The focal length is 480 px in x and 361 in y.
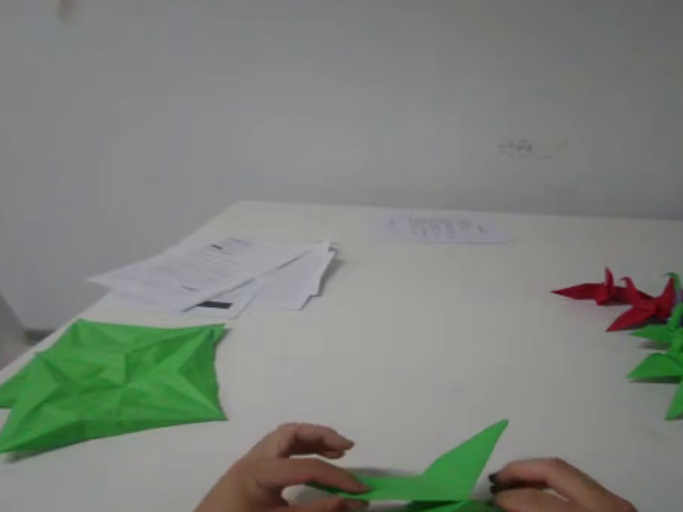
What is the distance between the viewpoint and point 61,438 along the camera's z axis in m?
0.442

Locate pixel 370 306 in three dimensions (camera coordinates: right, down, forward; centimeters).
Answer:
(4.2, 9.6, 66.7)

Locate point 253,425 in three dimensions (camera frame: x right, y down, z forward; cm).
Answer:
(-8.7, 22.2, 45.8)

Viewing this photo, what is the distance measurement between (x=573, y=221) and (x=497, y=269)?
38.2 centimetres

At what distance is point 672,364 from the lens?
0.487 metres

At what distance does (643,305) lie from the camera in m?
0.606

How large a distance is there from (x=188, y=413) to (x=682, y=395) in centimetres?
50.4

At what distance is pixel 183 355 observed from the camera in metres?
0.566

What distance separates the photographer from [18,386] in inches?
20.28

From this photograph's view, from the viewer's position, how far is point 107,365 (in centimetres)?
54.6

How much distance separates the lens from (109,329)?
0.629 meters

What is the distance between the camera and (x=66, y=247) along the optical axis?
132.3 centimetres

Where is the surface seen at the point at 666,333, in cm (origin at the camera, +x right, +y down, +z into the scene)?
(41.1, 12.8, 54.7)

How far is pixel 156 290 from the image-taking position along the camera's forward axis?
0.747m

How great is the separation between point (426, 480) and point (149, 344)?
401mm

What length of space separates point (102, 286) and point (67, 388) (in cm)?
29.8
